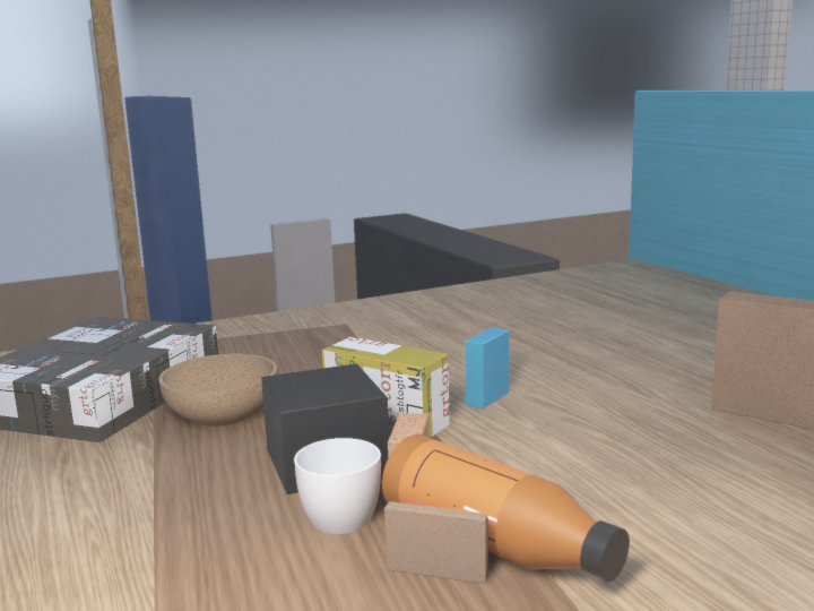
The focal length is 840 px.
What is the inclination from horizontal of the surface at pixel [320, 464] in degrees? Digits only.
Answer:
86
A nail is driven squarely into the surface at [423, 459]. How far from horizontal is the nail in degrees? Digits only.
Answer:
58
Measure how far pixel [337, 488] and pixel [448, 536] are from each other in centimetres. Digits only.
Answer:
8.1
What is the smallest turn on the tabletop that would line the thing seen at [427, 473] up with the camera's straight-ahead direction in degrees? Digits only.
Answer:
46
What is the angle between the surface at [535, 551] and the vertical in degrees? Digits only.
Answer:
7
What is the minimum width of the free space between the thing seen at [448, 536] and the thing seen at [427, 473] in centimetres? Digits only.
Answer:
0.5
